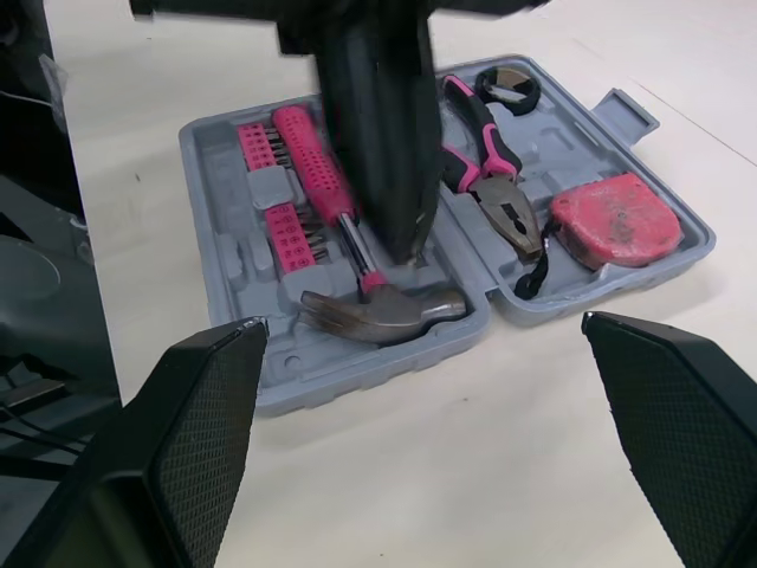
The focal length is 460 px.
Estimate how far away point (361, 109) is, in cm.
12.6
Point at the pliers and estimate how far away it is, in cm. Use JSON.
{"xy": [497, 178], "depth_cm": 26.7}
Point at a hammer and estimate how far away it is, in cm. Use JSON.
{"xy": [379, 312], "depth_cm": 21.0}
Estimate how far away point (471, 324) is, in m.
0.21
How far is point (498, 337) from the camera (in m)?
0.22
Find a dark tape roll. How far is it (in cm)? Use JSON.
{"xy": [509, 85], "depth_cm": 33.7}
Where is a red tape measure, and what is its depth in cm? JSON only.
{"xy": [615, 220], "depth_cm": 24.0}
